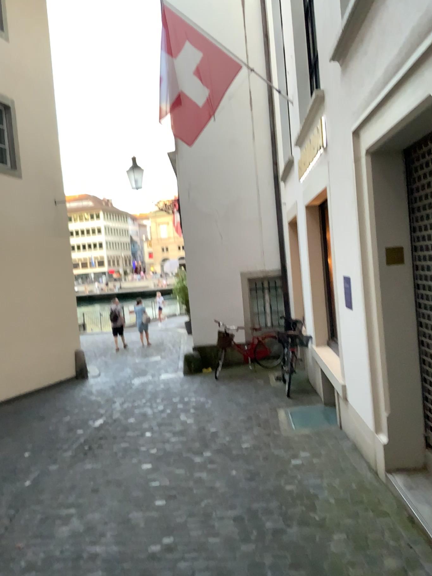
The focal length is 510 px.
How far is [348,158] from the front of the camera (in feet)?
12.2

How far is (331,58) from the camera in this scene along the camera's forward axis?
13.0 ft

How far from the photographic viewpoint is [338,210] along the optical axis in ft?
13.7

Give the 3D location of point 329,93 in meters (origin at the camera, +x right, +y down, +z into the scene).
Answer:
(0.97, -1.65, 4.33)

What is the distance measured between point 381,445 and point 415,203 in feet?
5.78

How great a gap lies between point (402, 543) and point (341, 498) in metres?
0.78

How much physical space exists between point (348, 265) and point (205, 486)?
2.07 m

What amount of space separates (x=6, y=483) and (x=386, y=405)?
125 inches

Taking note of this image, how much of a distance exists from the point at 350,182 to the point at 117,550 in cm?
293

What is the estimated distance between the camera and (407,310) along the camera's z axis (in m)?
3.59

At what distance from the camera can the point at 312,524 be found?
10.7 ft

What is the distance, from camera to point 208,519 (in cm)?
348

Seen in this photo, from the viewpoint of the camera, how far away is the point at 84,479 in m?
4.31

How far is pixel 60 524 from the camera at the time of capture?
3.64 metres

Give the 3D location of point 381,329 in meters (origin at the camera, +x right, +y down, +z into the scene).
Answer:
(1.22, 0.31, 3.77)

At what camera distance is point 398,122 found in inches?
114

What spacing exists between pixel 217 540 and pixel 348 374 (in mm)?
1750

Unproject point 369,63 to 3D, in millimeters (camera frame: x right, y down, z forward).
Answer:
(934, -1365, 3081)
